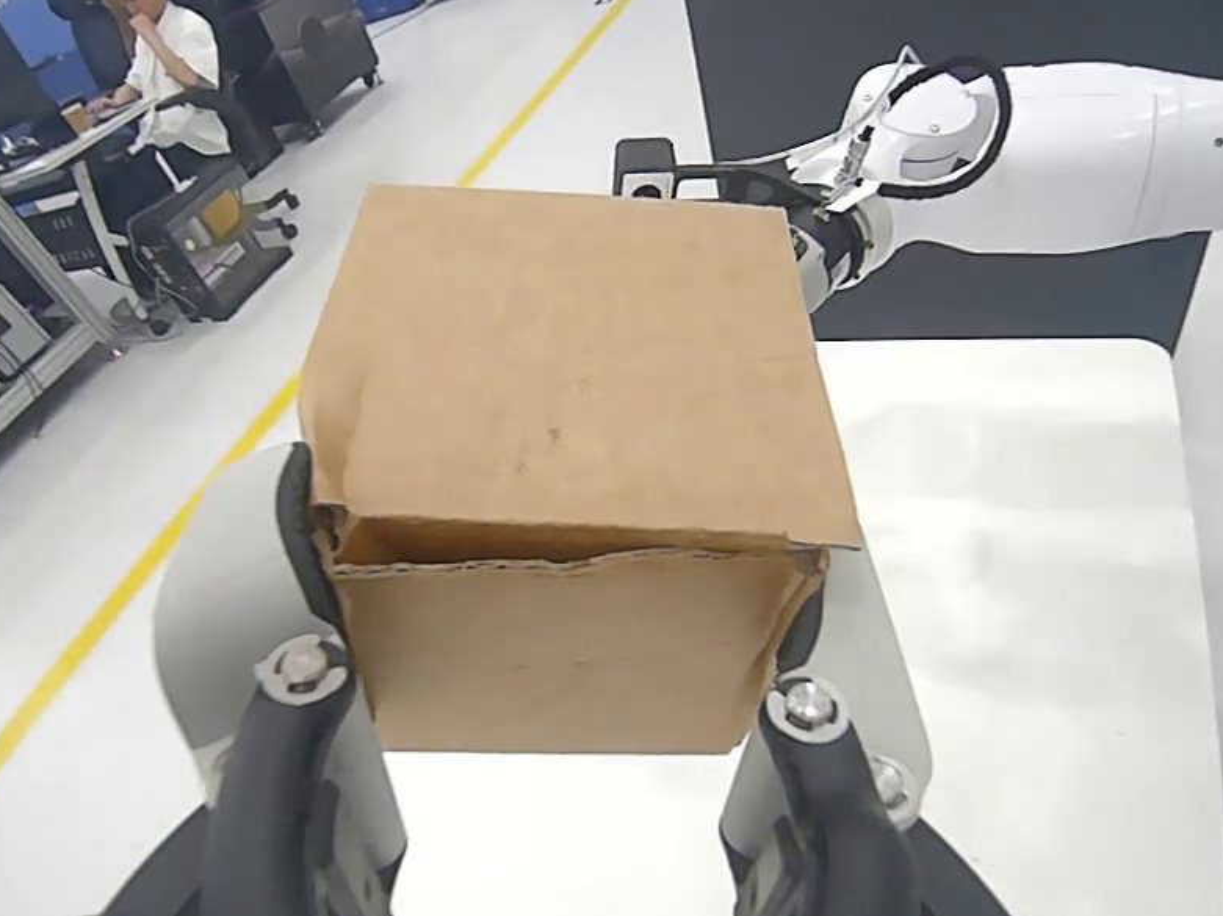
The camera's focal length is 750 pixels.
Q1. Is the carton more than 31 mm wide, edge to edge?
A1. Yes.

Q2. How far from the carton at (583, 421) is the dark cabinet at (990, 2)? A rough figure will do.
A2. 1213 mm.

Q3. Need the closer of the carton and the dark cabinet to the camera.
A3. The carton.

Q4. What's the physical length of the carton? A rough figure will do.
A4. 100 mm.

